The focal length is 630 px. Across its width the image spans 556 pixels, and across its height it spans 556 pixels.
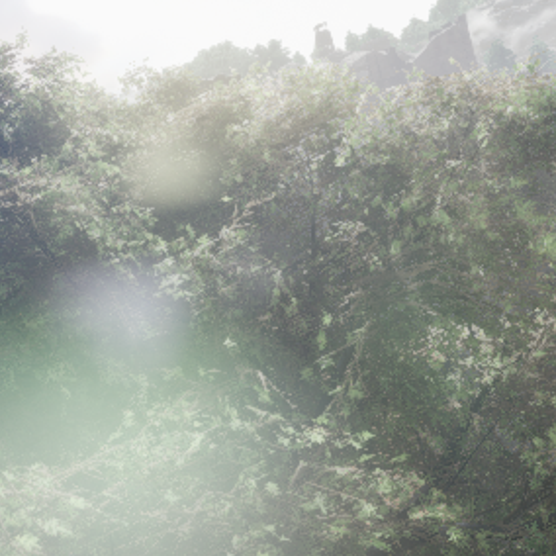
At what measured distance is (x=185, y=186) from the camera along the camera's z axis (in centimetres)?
715

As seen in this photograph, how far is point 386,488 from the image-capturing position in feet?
10.1

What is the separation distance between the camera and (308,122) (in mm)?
5495

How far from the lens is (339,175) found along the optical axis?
5.10 m

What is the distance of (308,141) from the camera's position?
566 cm

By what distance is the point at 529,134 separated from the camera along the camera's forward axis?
152 inches

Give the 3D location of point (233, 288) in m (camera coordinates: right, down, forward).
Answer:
(-0.33, 0.06, 4.43)

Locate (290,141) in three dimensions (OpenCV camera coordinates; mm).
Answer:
(82, -1184, 5438)

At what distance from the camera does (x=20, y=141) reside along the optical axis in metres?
6.85

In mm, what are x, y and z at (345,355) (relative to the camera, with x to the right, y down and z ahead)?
(409, 495, 4402)

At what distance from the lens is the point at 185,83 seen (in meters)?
10.8

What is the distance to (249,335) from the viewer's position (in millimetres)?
4257
